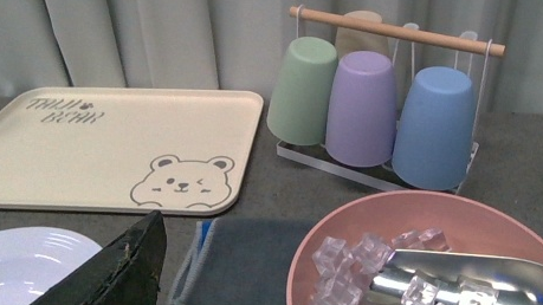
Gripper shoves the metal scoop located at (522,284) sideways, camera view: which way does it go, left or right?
Right
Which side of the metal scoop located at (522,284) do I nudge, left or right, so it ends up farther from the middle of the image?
Left
